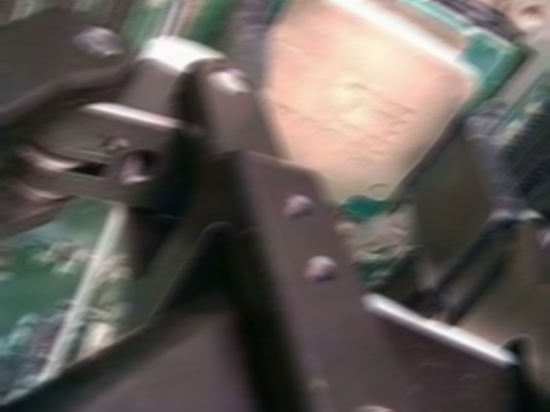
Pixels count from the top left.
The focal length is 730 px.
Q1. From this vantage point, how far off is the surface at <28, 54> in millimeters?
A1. 93 mm

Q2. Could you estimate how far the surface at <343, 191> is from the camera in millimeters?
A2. 156 mm

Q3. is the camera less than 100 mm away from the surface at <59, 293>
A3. No

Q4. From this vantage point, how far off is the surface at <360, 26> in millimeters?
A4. 133 mm

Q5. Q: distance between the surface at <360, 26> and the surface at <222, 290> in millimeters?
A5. 72 mm

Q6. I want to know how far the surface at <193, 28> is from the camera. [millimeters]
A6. 147 mm

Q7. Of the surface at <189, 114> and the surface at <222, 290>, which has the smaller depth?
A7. The surface at <222, 290>

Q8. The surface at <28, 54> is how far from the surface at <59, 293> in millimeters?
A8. 121 mm

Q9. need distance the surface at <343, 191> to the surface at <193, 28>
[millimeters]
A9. 47 mm

